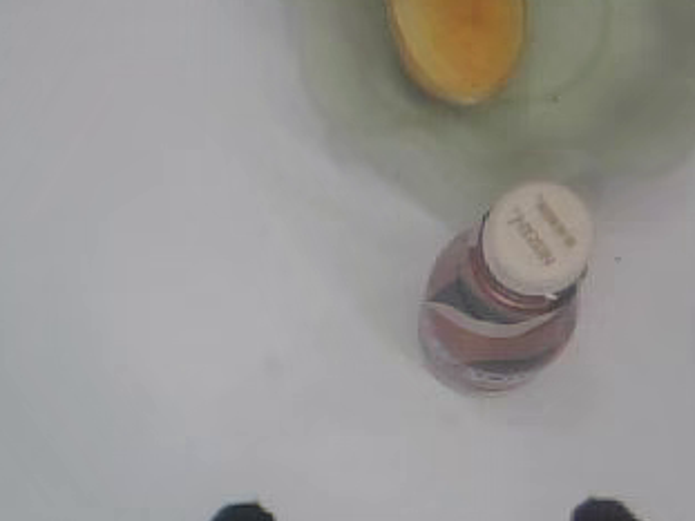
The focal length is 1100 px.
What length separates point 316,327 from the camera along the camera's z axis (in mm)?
475

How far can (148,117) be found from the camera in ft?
1.639

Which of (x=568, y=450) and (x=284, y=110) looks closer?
(x=568, y=450)

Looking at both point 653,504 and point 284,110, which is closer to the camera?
point 653,504

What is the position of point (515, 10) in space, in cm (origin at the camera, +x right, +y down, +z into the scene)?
(6.8, -10.2, 44.7)

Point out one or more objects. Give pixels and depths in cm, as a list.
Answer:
- coffee (503,285): 32.6 cm

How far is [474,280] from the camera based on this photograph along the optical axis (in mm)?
346

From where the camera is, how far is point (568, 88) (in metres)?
0.498

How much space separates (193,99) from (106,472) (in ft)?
0.553

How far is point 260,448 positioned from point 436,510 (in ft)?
0.258

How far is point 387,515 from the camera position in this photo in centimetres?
45.5

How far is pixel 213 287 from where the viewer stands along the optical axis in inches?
18.90

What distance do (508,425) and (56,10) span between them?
0.906 feet

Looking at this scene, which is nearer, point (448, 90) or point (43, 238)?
point (448, 90)

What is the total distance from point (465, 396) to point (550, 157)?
110 millimetres

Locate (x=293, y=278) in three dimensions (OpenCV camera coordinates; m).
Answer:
(-0.023, 0.008, 0.480)

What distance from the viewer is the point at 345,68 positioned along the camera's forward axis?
46.3cm

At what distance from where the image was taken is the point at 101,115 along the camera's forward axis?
0.500 metres
